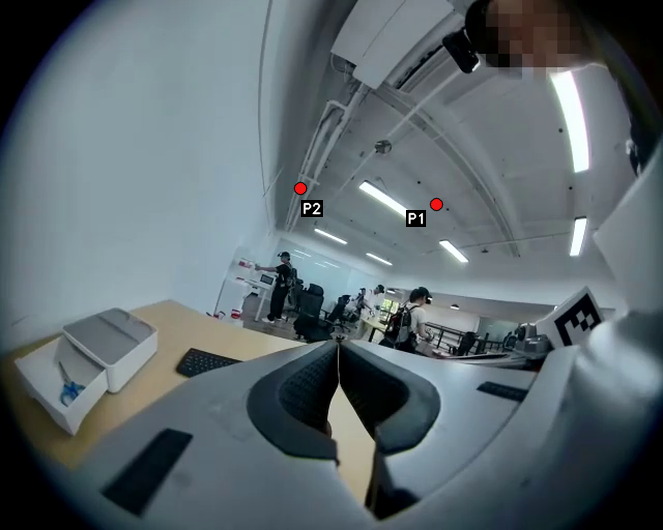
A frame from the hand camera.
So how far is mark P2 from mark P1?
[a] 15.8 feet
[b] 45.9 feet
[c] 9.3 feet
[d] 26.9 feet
[c] 9.3 feet
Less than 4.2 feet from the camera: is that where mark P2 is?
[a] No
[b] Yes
[a] No
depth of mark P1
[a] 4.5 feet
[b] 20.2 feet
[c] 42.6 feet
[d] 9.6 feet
[d] 9.6 feet
